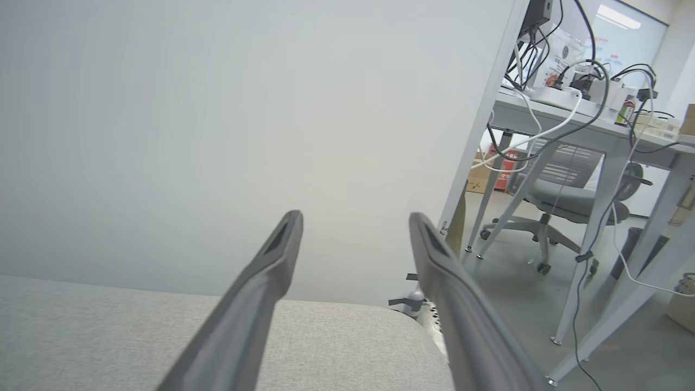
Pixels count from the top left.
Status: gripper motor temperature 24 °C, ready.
Prompt: I'd like to know the distance between the spot at (82, 337) and the pale wall at (218, 109). Answer in centimeters.
Response: approximately 39.5 cm

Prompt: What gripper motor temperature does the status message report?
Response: The gripper motor temperature is reported as 24 °C.

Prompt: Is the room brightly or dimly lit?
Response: Brightly lit

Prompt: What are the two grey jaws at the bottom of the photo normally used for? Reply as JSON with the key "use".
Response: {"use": "gripping and holding objects"}

Prompt: Pixel (347, 75) closer than the office chair at (570, 196)? Answer yes or no.
Response: yes

Prompt: From this vantage point, how far off is the spot at (82, 337)? Answer in centimeters.
Response: approximately 29.3 cm

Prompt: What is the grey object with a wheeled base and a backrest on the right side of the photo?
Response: It is an office chair.

